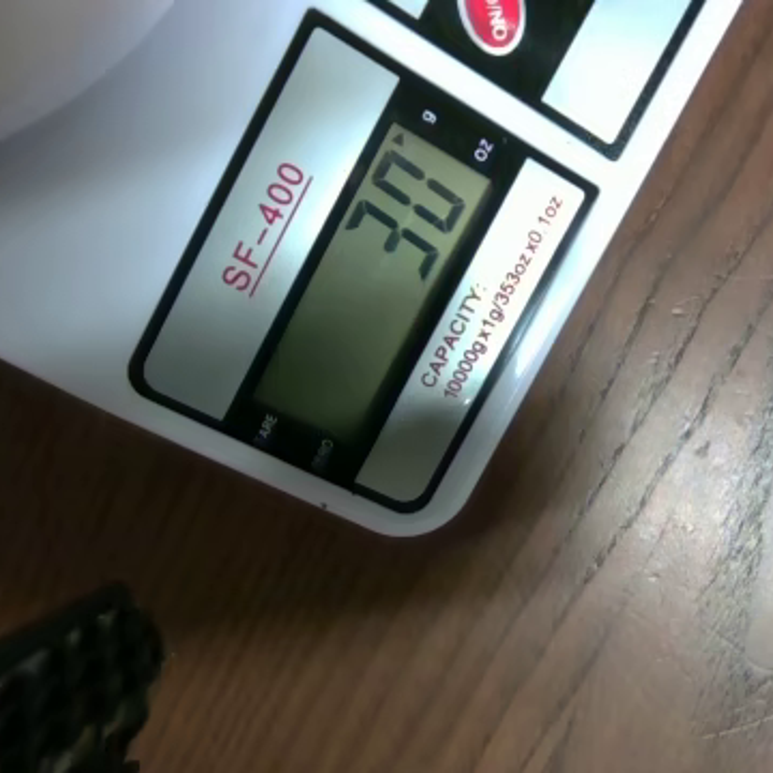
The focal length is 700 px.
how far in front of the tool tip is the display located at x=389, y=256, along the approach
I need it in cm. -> 4.7 cm
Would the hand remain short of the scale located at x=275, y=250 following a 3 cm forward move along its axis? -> Yes
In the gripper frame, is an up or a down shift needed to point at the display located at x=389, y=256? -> Up
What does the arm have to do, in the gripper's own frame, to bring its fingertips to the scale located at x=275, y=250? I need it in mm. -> Left 34 mm, up 42 mm, forward 43 mm
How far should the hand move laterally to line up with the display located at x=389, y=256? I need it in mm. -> Left 16 mm
